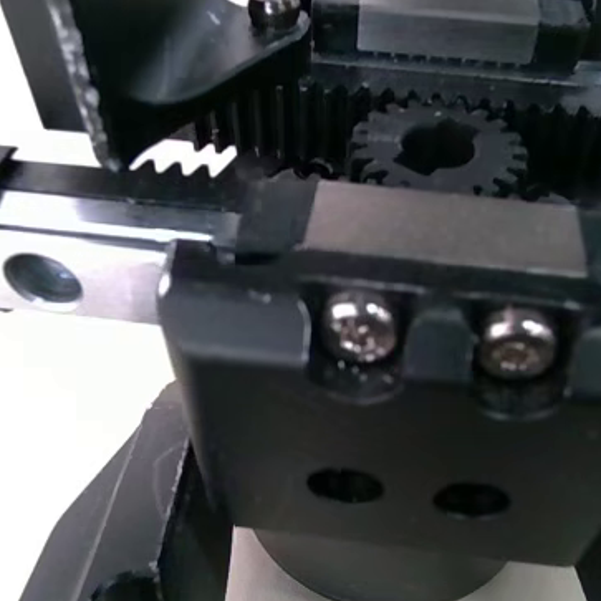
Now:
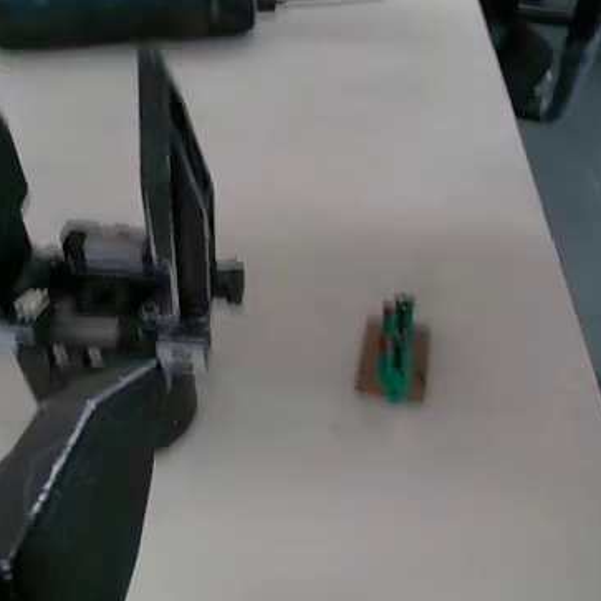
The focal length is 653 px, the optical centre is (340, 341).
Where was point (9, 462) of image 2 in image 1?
on the gripper
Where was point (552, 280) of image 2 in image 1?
out of view
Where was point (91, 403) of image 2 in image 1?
on the gripper
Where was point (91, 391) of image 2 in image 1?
on the gripper
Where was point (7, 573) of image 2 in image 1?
on the gripper
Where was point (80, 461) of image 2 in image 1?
on the gripper
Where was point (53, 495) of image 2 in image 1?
on the gripper
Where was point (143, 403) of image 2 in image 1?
on the gripper
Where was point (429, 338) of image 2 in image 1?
out of view
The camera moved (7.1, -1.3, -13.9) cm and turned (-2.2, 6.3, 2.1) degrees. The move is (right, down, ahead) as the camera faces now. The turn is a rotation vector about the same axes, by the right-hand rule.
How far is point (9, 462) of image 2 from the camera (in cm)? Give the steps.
In image 1: it moves with the camera, so can't triangulate
Depth by eye ≈ 6.8 cm
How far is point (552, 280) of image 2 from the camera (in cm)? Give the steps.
In image 1: out of view, so can't triangulate
Depth by eye ≈ 31.2 cm
